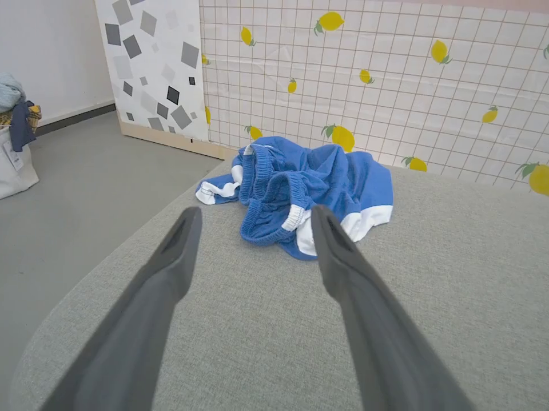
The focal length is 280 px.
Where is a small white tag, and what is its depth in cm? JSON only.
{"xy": [14, 156], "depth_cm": 103.5}
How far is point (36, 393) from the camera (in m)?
0.190
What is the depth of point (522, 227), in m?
0.328
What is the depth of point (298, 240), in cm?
30.3
